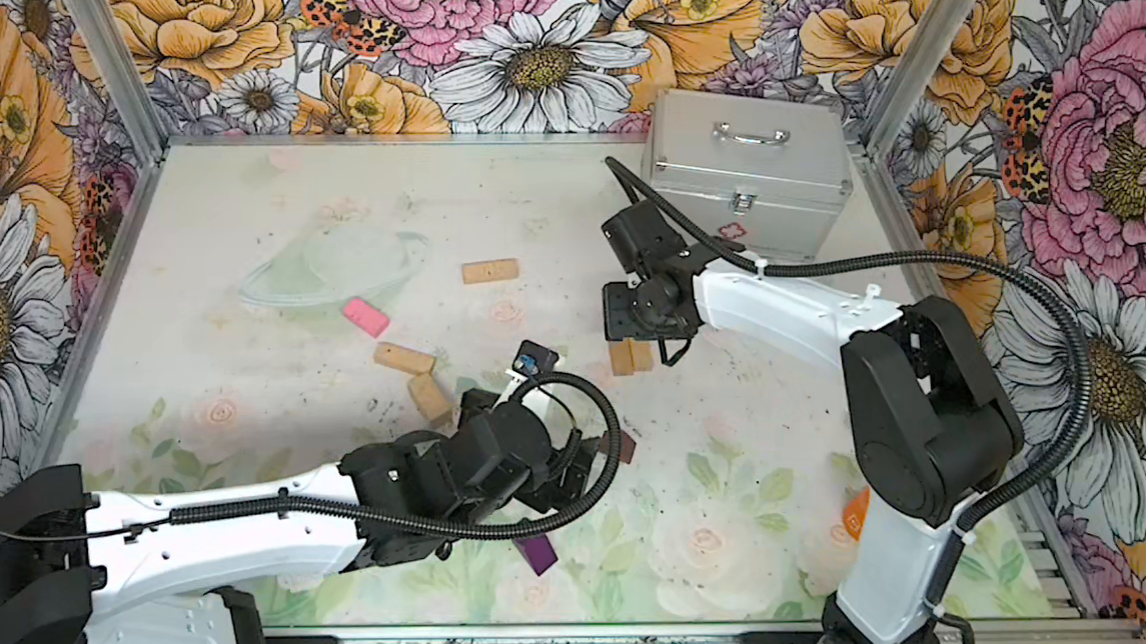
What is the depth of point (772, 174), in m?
0.992
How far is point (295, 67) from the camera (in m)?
1.173
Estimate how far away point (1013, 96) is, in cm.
96.6
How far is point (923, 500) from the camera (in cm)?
49.9
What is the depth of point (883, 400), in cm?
49.9
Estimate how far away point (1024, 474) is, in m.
0.500
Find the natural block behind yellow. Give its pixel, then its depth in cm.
(483, 271), 105.9 cm
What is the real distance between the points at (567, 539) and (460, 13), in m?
0.708
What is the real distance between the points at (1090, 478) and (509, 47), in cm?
88.9
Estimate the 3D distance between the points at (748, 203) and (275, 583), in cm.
73.0
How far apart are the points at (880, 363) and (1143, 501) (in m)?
0.537
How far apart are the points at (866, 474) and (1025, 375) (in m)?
0.569
